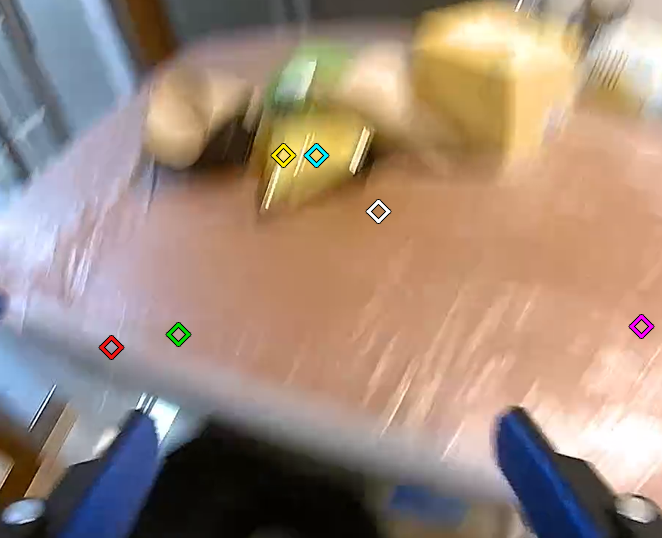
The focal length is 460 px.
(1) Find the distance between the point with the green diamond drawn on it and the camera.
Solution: about 235 mm
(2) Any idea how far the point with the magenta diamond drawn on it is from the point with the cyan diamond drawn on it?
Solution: about 214 mm
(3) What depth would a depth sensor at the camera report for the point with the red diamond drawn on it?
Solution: about 214 mm
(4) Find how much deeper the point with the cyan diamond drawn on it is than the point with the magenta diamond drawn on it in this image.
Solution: about 95 mm
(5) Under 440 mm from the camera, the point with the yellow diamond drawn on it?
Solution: yes
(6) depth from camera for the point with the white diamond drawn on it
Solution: about 274 mm
